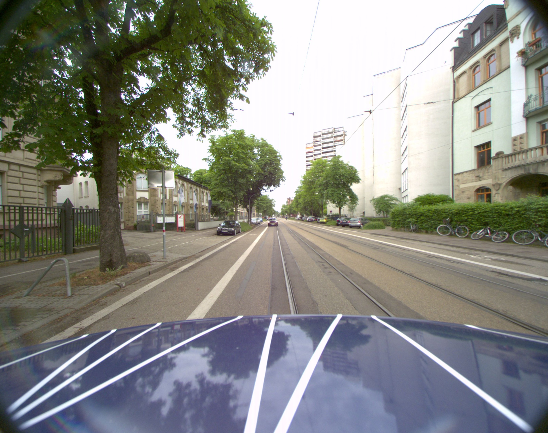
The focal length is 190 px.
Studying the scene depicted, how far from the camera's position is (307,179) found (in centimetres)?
4653

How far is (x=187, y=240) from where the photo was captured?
47.1 ft

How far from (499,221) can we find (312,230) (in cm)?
1451

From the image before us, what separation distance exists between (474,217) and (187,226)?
24.4 metres

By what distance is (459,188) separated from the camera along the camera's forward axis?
59.4 ft

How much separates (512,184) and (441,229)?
233 inches

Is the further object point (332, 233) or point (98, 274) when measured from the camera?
point (332, 233)

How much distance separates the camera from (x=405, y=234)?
15.9 m

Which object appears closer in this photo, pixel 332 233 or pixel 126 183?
pixel 126 183

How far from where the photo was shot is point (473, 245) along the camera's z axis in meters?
10.1

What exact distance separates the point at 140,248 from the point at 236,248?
5.15m

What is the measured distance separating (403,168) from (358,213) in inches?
707

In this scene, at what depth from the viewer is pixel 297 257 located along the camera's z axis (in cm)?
798

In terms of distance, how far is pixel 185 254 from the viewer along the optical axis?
374 inches

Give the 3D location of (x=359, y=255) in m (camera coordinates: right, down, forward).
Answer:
(3.57, 1.56, 8.14)

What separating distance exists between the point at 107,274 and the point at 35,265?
425 cm

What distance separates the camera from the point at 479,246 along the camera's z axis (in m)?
9.71

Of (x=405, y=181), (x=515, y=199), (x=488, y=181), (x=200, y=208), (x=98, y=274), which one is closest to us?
(x=98, y=274)

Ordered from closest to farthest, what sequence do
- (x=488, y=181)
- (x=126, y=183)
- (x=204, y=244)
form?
1. (x=126, y=183)
2. (x=204, y=244)
3. (x=488, y=181)

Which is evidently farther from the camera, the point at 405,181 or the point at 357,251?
the point at 405,181

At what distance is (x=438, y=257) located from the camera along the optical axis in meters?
7.81

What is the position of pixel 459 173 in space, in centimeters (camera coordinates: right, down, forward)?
(1733, -424, 1804)

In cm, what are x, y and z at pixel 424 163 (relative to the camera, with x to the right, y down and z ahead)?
(1890, -696, 2443)
